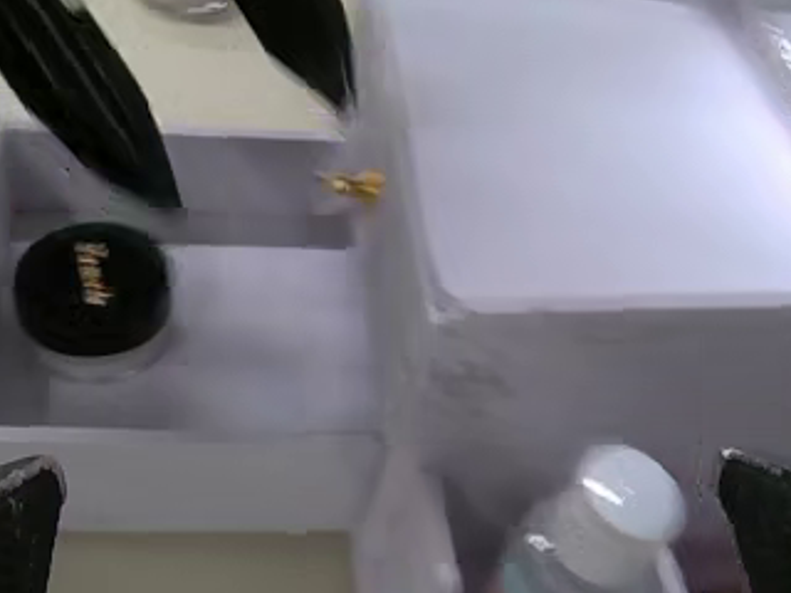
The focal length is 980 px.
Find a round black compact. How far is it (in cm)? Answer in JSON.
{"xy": [95, 280], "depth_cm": 32.3}
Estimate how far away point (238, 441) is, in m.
0.270
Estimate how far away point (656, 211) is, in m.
0.251
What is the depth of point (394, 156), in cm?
26.0
